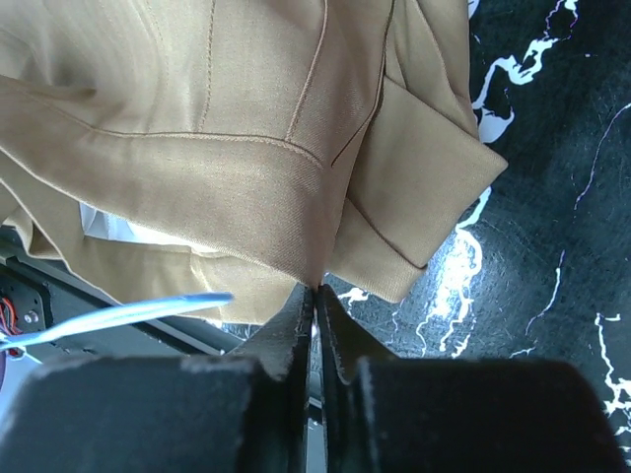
delta depth the spot at pixel <486, 324> vs the spot at pixel <394, 46> (mm)? Tell me briefly.
=> Approximately 47 mm.
How far from the camera would you say the spot at pixel <115, 277> is (mm)? Tell me briefly.
=> About 246 mm.
how far away is the spot at pixel <327, 88> from the camera in this shot
In mm, please. Tell me briefly.
=> 142 mm from the camera.
Let me know the depth of the spot at pixel <110, 93>. In mm, please. Tell me briefly.
=> Maybe 214 mm.
In this picture, how far from the camera is the spot at pixel <64, 81> (mm)? Tell me briefly.
=> Somewhere near 238 mm.
Tell me how far into the scene the spot at pixel <318, 40> sits, measured from the camera. In mm, please. Tell me briefly.
=> I'd estimate 141 mm.
